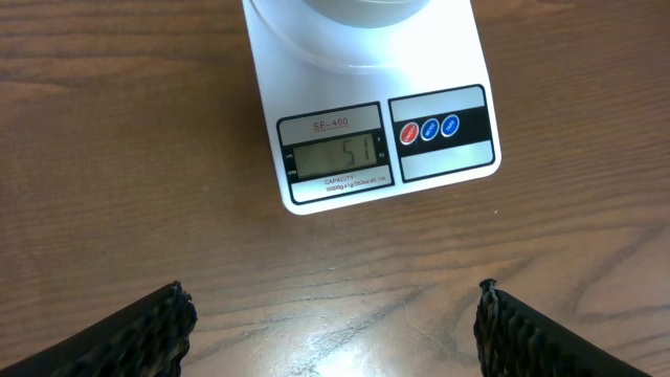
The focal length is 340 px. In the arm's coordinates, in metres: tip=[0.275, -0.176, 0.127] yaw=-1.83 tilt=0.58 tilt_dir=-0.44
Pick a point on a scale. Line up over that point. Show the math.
Scale: pixel (375, 92)
Going straight down, the gripper lands at: (311, 261)
Offset right in the picture ≈ 0.037 m
Offset up in the picture ≈ 0.109 m
Picture right, in the arm's axes = (cos(yaw), sin(yaw)) = (cos(-1.83), sin(-1.83)) = (-0.256, -0.967)
Picture up, in the arm's axes = (-sin(yaw), cos(yaw)) = (0.967, -0.256)
Move = offset right × picture right + offset up × picture up = 0.037 × (-0.256, -0.967) + 0.109 × (0.967, -0.256) = (0.096, -0.064) m
Goal = tip + move = (0.275, -0.176) + (0.096, -0.064) = (0.371, -0.240) m
Distance to move = √(0.096² + (-0.064)²) = 0.115 m
Lined up already (within 0.02 m)? 0.115 ≥ 0.02, so no
